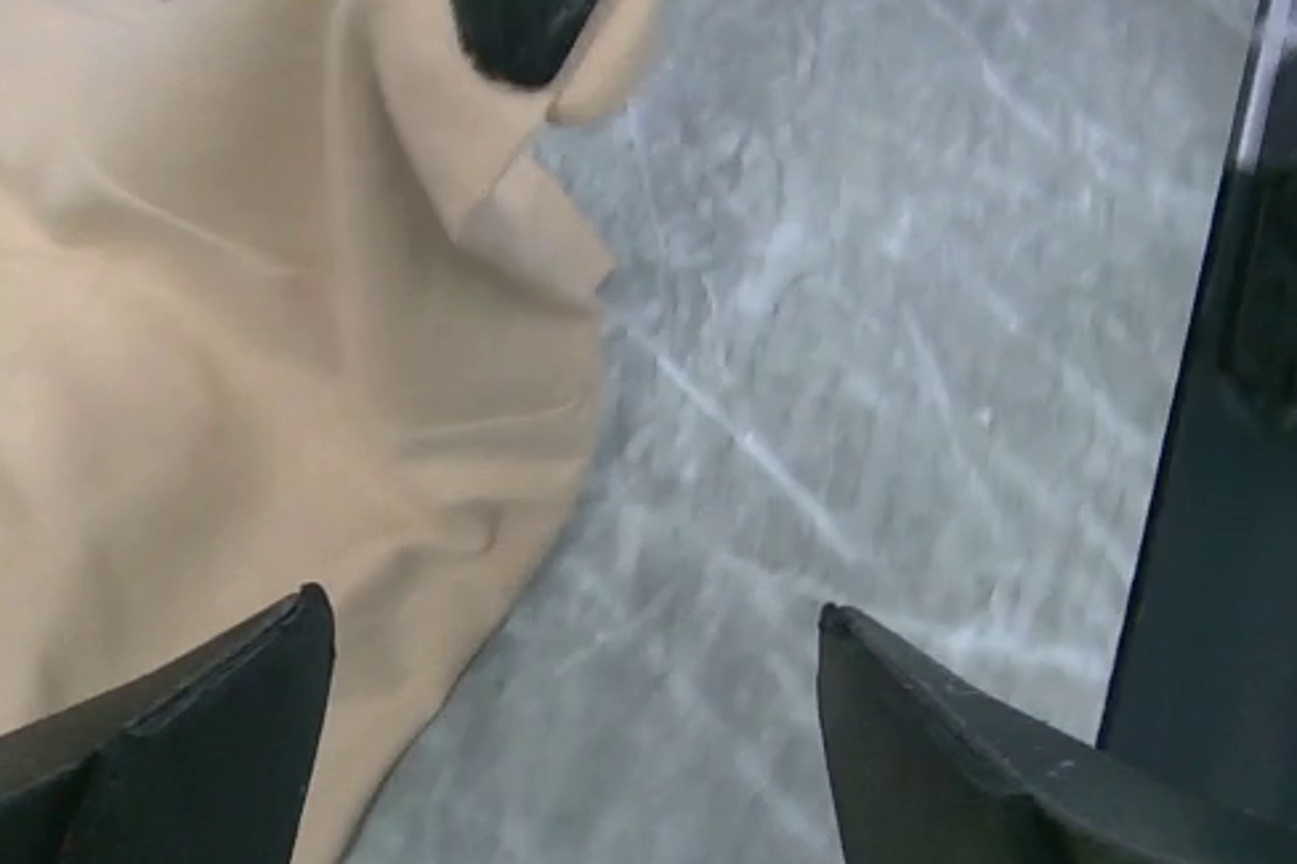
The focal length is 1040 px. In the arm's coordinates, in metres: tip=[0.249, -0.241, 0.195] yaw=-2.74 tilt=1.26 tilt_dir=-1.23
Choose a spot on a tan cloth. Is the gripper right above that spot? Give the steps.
Tan cloth: at (182, 307)
Where the gripper would land: (489, 777)
Error right in the image ~ -0.112 m
Error up in the image ~ 0.149 m
Image right, in the arm's axes = (cos(yaw), sin(yaw)) = (cos(-2.74), sin(-2.74)) = (-0.920, -0.391)
Image up, in the arm's axes = (-sin(yaw), cos(yaw)) = (0.391, -0.920)
Move = error right * image right + error up * image up = -0.112 * (-0.920, -0.391) + 0.149 * (0.391, -0.920) = (0.161, -0.093) m
Target = tip + move = (0.249, -0.241) + (0.161, -0.093) = (0.410, -0.334) m
Length of the move = sqrt(0.161**2 + (-0.093)**2) = 0.186 m
Lined up (within 0.02 m)? 0.186 >= 0.02, so no
